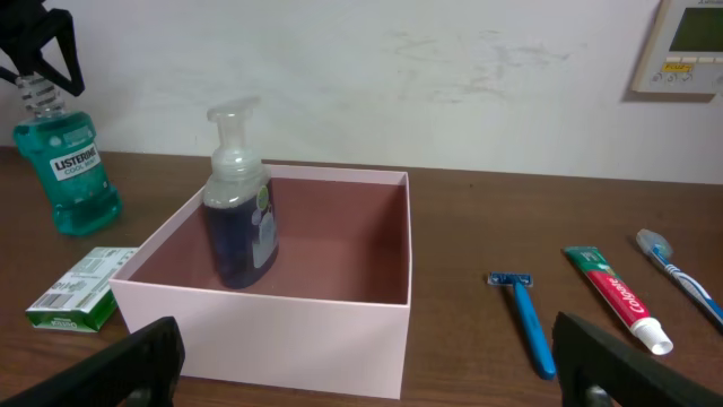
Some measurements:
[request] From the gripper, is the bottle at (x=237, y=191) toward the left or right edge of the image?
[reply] Left
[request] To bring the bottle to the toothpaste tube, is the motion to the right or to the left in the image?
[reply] Right
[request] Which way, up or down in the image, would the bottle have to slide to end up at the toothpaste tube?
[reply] Down
